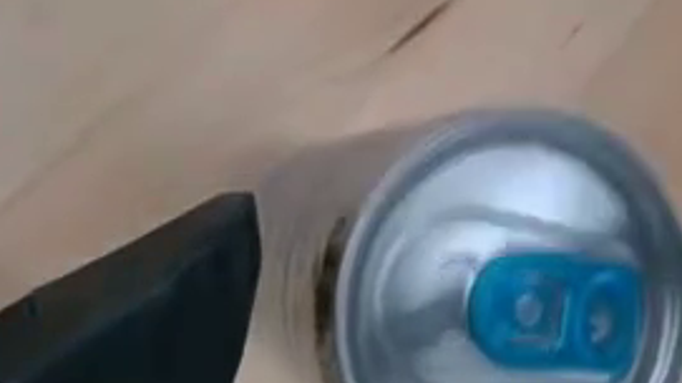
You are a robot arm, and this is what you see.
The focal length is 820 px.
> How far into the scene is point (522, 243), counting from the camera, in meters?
Point (522, 243) sits about 0.102 m away.
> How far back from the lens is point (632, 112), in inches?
The camera is 10.0 in from point (632, 112).
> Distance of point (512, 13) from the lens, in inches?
Point (512, 13) sits about 9.6 in away.
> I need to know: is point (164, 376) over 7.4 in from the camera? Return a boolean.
False
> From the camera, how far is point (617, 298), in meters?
Roughly 0.103 m.
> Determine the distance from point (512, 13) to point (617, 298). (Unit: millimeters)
Roughly 156 mm.
